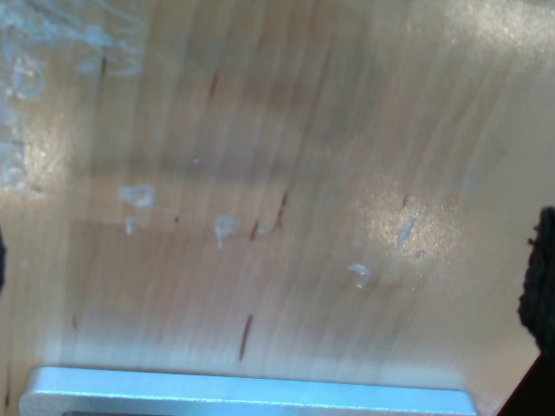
The estimated depth of the spot at pixel (464, 310) from the camera is 151 mm.
From the viewpoint of this photo, the spot at pixel (277, 345) is 149 mm away.
As for the spot at pixel (497, 254) and the spot at pixel (423, 397), the farther away is the spot at pixel (423, 397).
The z-distance from the camera to the spot at pixel (479, 258) is 141 mm.
